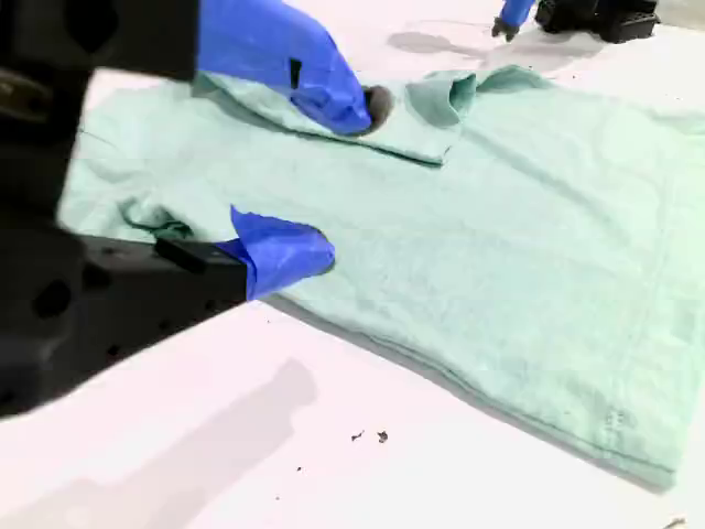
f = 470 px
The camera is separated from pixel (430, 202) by 21 cm.
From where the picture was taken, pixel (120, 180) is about 23 cm away.
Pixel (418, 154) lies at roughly 24 cm from the camera.
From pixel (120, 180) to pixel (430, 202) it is 14 cm.
